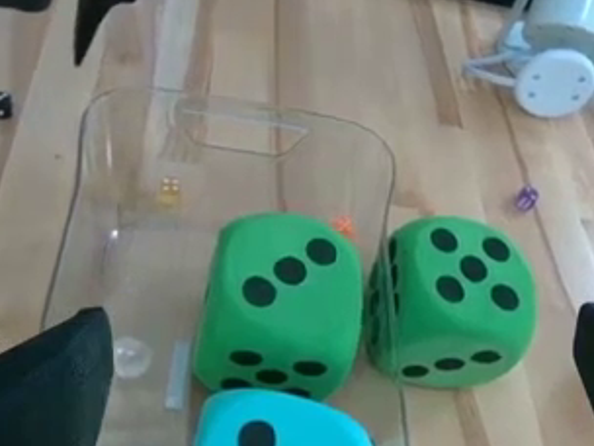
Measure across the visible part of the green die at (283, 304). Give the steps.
Actual size ≈ 7.7 cm
Edge pixels: (206, 298), (360, 310)
Apparent size = √((360 − 206)² + (310 − 298)²) = 154 px
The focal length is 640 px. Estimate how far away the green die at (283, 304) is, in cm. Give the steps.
Distance from the camera = focal length × actual size ÷ apparent size = 640 × 7.7 ÷ 154 = 32.0 cm
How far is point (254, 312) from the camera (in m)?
0.304
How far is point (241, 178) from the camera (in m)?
0.461
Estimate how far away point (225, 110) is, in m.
0.497
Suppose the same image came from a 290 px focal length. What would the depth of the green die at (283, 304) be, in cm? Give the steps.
Distance from the camera = focal length × actual size ÷ apparent size = 290 × 7.7 ÷ 154 = 14.5 cm
